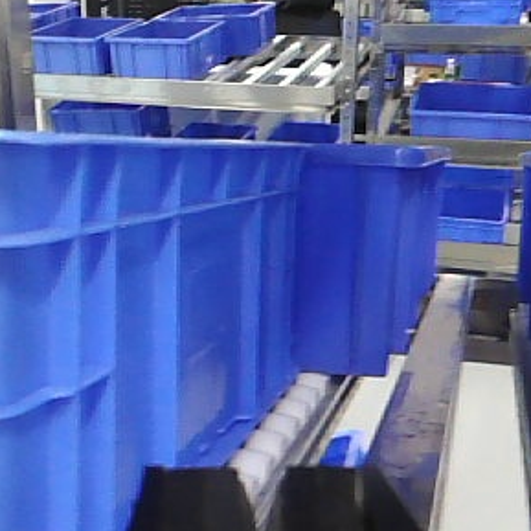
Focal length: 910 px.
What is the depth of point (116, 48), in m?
2.767
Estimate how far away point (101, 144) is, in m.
0.289
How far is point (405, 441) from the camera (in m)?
0.463
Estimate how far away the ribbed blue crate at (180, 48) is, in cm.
294.9
